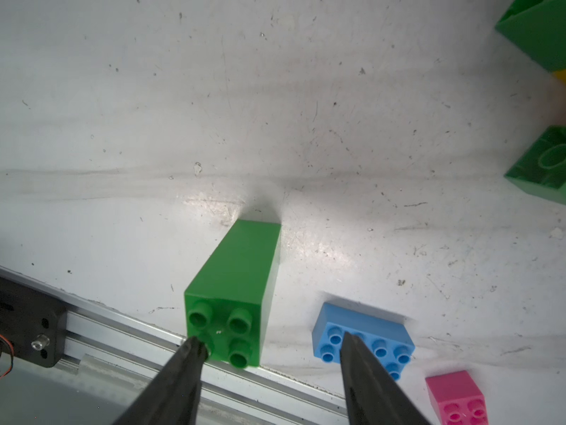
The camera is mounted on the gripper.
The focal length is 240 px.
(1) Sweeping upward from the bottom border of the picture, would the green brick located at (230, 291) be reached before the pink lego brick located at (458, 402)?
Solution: no
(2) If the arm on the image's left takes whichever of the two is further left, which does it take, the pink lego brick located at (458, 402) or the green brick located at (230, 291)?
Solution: the green brick
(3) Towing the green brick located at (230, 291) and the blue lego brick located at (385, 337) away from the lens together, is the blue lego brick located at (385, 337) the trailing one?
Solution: no
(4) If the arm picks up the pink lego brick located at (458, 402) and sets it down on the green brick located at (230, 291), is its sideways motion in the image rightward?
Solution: no
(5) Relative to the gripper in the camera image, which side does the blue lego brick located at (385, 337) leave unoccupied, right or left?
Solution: left
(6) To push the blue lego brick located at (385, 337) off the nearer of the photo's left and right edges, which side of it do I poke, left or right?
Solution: left
